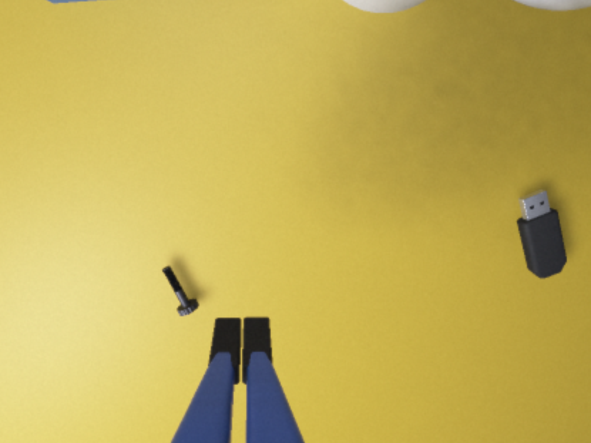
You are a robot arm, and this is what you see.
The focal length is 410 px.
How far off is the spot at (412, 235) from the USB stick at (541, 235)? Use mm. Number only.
65
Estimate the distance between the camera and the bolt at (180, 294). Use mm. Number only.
213
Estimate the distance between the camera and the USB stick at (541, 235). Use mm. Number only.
222
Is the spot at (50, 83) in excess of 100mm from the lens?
Yes.
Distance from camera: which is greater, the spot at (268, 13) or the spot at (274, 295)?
spot at (274, 295)
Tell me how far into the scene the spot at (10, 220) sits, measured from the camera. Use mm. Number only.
202
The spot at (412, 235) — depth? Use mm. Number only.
225
